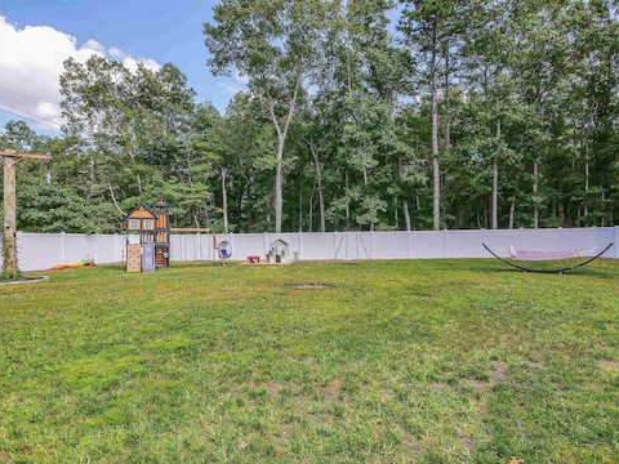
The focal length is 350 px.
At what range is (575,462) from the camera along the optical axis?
164 cm

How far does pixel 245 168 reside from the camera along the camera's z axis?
25.0 m

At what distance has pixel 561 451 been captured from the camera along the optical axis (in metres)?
1.72

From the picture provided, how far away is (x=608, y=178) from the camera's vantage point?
55.6ft

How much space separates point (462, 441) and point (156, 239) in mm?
14118

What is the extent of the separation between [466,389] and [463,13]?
1977cm

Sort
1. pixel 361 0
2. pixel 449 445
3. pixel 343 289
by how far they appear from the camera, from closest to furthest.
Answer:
pixel 449 445, pixel 343 289, pixel 361 0

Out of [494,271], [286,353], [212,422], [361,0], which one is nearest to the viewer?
[212,422]

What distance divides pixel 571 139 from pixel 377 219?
10.7m

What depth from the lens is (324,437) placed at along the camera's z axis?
6.46ft

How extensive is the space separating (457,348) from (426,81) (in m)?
19.0

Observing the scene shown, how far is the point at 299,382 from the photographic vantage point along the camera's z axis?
2.73m

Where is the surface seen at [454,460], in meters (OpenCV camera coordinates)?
(0.72, 1.13, 1.71)

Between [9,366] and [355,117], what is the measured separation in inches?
737

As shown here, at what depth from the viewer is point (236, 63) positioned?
20307 millimetres

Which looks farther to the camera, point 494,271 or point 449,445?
point 494,271

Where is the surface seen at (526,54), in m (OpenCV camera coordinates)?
(10.92, -8.89, 17.12)

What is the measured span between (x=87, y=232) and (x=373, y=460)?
19.2 meters

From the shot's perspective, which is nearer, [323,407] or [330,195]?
[323,407]

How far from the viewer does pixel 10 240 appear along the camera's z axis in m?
9.48

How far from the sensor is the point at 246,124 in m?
22.7

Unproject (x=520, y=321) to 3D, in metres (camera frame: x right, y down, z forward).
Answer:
(2.62, 1.11, 4.24)

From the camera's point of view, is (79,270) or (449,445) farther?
(79,270)
